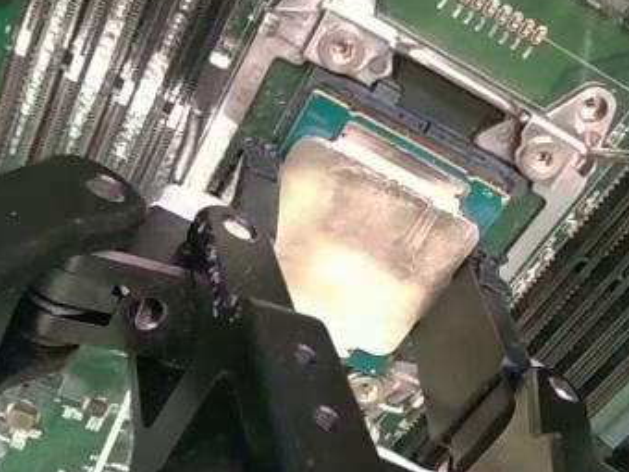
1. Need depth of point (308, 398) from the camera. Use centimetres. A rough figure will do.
The camera is 8 centimetres from point (308, 398).
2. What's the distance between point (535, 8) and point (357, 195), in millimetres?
I get 48 millimetres.
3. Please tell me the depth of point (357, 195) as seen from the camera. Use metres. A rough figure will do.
Approximately 0.14 metres.
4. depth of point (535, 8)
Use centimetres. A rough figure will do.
14 centimetres, roughly.
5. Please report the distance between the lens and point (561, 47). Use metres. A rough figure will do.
Roughly 0.14 metres from the viewpoint.
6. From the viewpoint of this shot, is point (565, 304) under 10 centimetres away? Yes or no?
No
